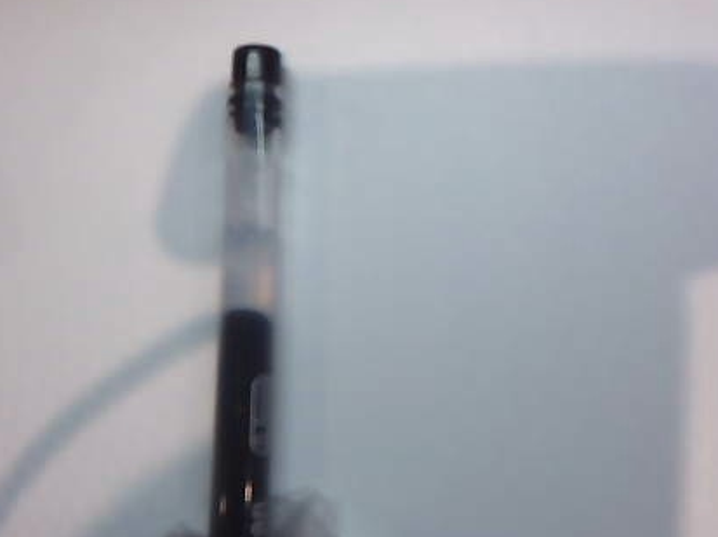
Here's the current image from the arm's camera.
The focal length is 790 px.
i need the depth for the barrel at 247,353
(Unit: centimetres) 10.2
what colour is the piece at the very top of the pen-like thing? black
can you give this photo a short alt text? a blurry close-up of a pen-like object against a pale surface with soft shadows.
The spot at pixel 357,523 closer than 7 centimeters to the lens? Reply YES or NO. NO
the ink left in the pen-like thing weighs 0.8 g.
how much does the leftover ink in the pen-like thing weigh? the leftover ink weighs 0.8 g.
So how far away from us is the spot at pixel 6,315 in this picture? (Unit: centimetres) 11.6
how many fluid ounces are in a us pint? there are 16 us fluid ounces in a us pint.
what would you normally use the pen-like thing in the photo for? it's normally used for writing or drawing.
